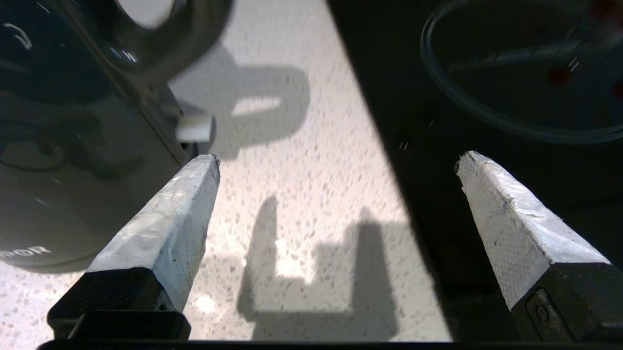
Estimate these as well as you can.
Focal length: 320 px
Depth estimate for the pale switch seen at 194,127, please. Roughly 18.5 cm.
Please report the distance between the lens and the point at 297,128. Depth: 24.2 cm.
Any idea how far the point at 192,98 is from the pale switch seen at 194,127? Around 8.8 cm, point to point.
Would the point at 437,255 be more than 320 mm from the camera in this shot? no
